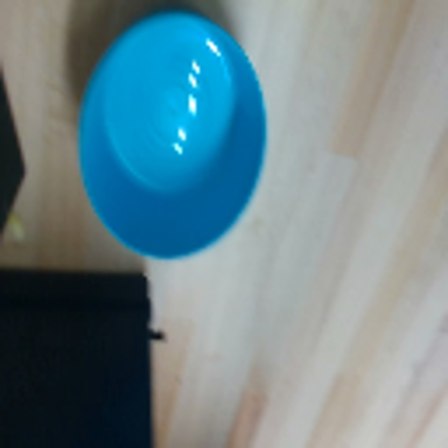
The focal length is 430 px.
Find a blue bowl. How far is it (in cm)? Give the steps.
Location: (173, 124)
Endpoints: (82, 134), (264, 134)
Span in pixels = 264 − 82 = 182 px
Physical span ≈ 12.0 cm
Depth = focal length × physical span ÷ span in pixels = 430 × 12.0 ÷ 182 = 28.4 cm
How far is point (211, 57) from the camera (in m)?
0.30
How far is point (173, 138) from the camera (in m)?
0.32
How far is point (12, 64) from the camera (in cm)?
28.1
